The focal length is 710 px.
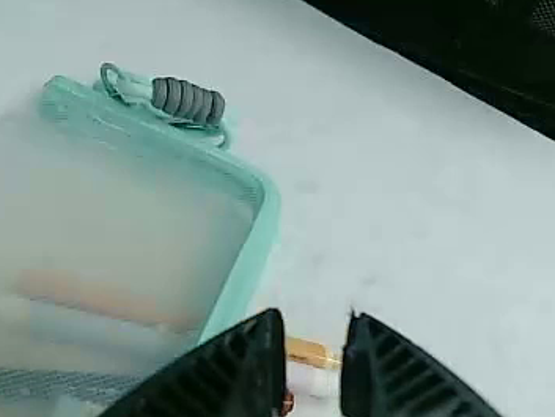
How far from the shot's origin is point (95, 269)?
323 millimetres

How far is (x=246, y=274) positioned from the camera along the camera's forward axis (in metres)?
0.340

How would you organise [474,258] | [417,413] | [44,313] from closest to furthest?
1. [417,413]
2. [44,313]
3. [474,258]

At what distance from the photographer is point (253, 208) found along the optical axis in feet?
1.219

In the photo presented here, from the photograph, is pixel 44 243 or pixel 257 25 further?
pixel 257 25

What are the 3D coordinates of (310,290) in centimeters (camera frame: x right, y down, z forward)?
(1.7, 4.2, 35.8)

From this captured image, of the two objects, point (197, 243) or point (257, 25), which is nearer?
point (197, 243)

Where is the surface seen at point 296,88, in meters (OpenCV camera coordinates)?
(0.012, -0.078, 0.466)

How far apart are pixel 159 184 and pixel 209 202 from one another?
0.027 metres

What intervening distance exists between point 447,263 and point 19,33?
0.277 metres

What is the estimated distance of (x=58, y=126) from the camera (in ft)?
1.233

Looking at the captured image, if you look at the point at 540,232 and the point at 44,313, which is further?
the point at 540,232

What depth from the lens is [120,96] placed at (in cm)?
36.3

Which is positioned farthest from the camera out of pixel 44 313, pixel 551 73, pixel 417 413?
pixel 551 73

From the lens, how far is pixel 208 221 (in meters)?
0.363

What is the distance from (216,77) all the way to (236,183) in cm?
10.2

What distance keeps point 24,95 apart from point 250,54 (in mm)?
153

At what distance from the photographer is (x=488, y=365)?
1.205ft

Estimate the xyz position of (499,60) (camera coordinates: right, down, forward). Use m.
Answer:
(0.202, -0.135, 0.639)

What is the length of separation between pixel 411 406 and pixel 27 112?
32.0cm

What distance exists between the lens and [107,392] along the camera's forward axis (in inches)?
11.15

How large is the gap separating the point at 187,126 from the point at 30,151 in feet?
0.254

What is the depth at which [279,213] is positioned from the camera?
375 mm
